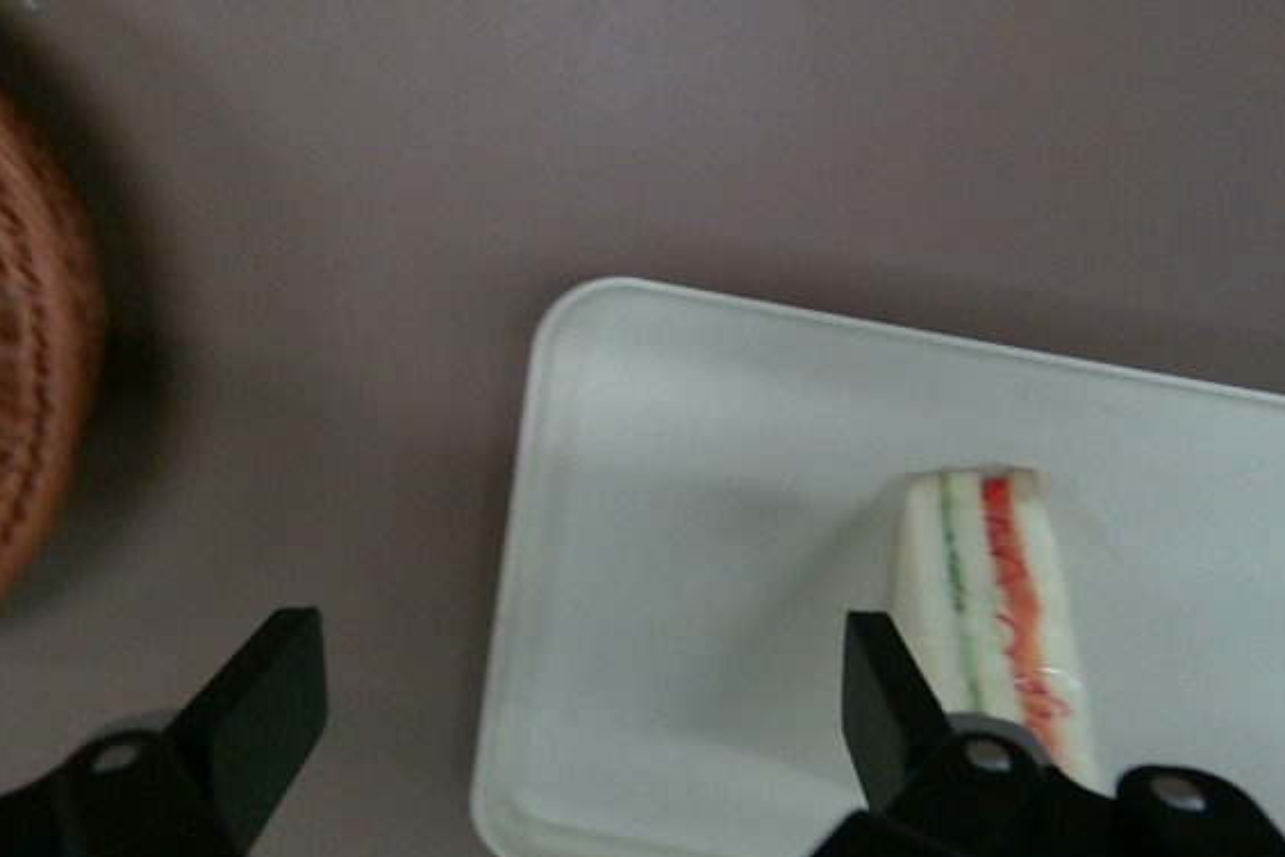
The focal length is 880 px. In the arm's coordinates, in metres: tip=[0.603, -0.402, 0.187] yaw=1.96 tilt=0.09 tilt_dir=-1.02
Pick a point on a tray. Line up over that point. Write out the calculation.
Tray: pixel (697, 533)
Where the gripper would land: (662, 391)
Error right in the image ~ 0.013 m
Error up in the image ~ -0.060 m
Image right, in the arm's axes = (cos(yaw), sin(yaw)) = (cos(1.96), sin(1.96)) = (-0.379, 0.925)
Image up, in the arm's axes = (-sin(yaw), cos(yaw)) = (-0.925, -0.379)
Move = error right * image right + error up * image up = 0.013 * (-0.379, 0.925) + (-0.060) * (-0.925, -0.379) = (0.051, 0.035) m
Goal = tip + move = (0.603, -0.402) + (0.051, 0.035) = (0.654, -0.367) m
Length of the move = sqrt(0.051**2 + 0.035**2) = 0.062 m
Already lined up (within 0.02 m)? 0.062 >= 0.02, so no
